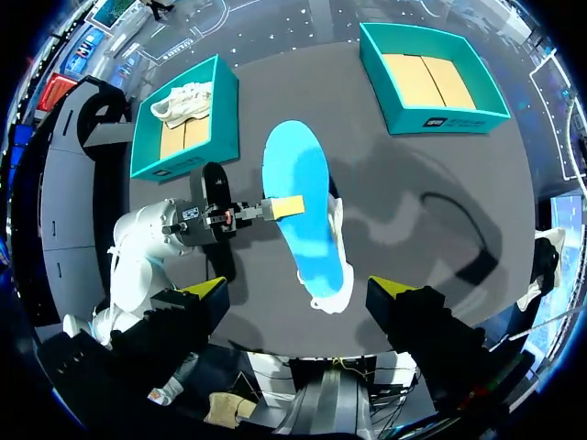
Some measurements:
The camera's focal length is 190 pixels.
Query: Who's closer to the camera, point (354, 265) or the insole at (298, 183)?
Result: the insole at (298, 183)
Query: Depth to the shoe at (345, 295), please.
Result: 15.6 inches
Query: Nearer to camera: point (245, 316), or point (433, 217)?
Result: point (433, 217)
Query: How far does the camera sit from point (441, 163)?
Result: 15.6 inches
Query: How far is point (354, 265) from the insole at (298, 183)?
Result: 11.6 inches
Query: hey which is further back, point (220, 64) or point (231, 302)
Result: point (231, 302)
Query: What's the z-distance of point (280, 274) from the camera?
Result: 19.2 inches
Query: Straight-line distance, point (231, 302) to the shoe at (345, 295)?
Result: 13.5 inches
